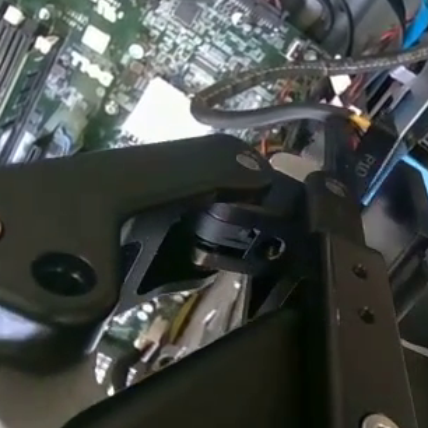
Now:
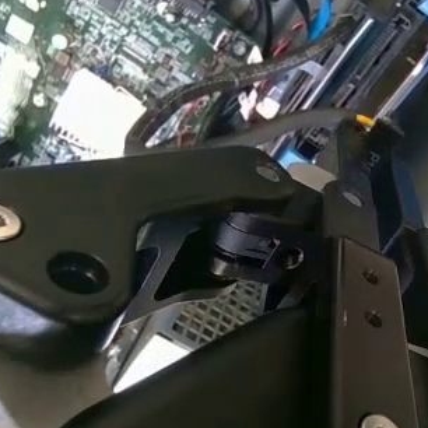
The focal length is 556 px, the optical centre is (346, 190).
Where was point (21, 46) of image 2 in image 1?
[96, 56]
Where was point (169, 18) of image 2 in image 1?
[245, 29]
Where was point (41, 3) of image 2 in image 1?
[118, 14]
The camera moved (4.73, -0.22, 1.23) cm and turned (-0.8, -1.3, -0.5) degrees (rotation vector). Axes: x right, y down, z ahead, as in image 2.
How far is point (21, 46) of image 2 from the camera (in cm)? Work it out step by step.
Match in image 1: (96, 56)
Lens distortion: small
Corrected for the turn = (96, 56) rotated by (0.8, 1.3, 0.5) degrees = (111, 47)
Shift in x = 111 - 21 = 90 px
Pixels from centre = 111 - 346 = -235 px
Depth = (focal length * move right - pixels from centre * move ahead) / shift = (556 * 4.73 - (-235) * 1.23) / 90 = (2629.88 - (-289.05)) / 90 = 2918.93 / 90 = 32.4 cm
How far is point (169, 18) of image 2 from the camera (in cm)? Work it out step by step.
Match in image 1: (245, 29)
Lens distortion: small
Corrected for the turn = (245, 29) rotated by (0.8, 1.3, 0.5) degrees = (259, 20)
Shift in x = 259 - 169 = 90 px
Pixels from centre = 259 - 346 = -87 px
Depth = (focal length * move right - pixels from centre * move ahead) / shift = (556 * 4.73 - (-87) * 1.23) / 90 = (2629.88 - (-107.01)) / 90 = 2736.89 / 90 = 30.4 cm
